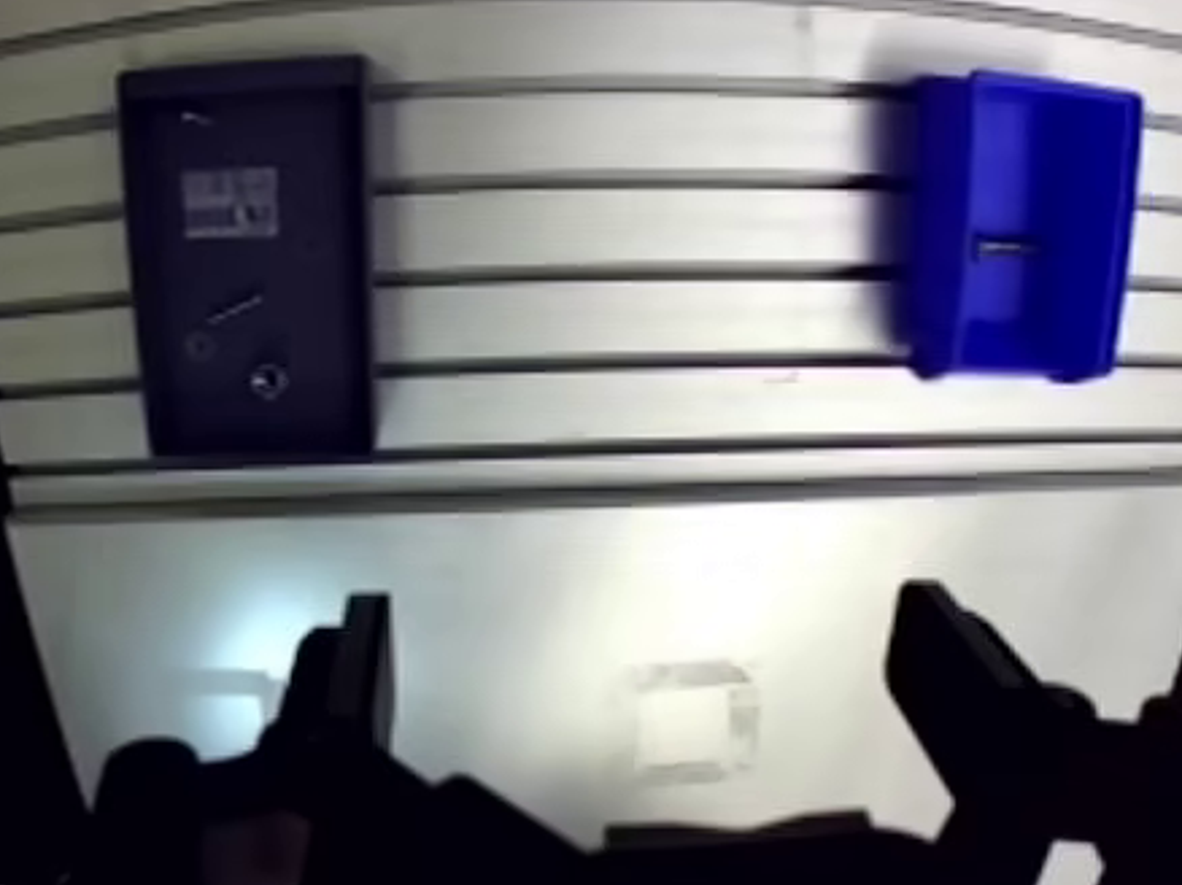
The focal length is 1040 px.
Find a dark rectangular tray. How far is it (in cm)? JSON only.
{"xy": [314, 300], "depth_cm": 53.7}
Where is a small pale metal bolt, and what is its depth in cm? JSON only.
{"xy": [997, 249], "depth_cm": 51.3}
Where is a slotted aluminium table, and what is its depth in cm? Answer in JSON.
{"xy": [622, 230], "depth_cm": 52.4}
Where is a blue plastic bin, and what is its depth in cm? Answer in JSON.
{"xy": [1094, 230], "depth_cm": 46.4}
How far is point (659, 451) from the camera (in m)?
0.577
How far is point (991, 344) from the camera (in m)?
0.520
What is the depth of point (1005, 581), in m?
0.591
